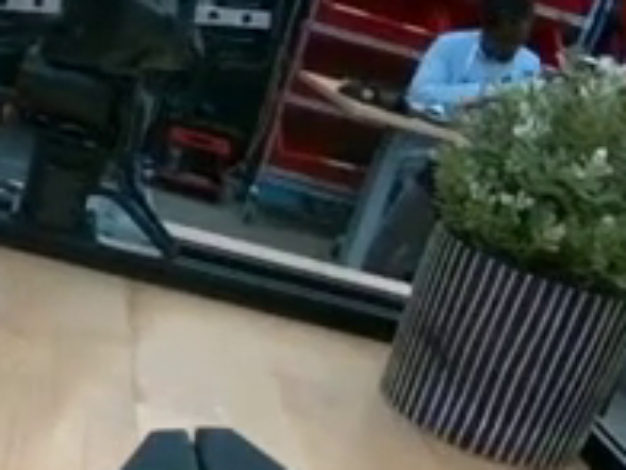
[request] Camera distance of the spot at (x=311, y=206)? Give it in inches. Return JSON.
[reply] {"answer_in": 167.5}
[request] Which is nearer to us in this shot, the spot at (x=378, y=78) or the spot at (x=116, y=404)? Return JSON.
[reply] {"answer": "spot at (x=116, y=404)"}
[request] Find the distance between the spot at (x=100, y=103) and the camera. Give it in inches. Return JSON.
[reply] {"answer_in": 27.5}
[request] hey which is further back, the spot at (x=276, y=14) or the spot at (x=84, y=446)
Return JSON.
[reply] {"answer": "spot at (x=276, y=14)"}
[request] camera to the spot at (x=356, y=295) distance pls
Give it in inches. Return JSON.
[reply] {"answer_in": 32.5}
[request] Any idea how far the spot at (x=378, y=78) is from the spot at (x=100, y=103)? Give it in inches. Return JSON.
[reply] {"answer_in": 146.2}
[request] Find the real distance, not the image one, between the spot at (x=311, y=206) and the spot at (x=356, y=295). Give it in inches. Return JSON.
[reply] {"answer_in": 135.1}
